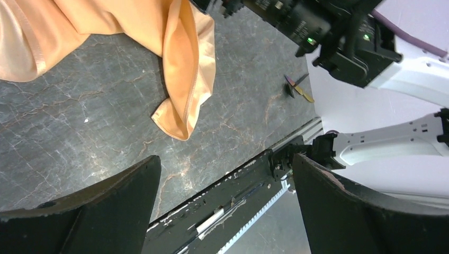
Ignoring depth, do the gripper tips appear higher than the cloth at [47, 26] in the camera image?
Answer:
No.
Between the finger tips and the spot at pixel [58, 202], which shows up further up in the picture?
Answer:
The finger tips.
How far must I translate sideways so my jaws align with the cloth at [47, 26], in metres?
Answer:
0.183 m left.
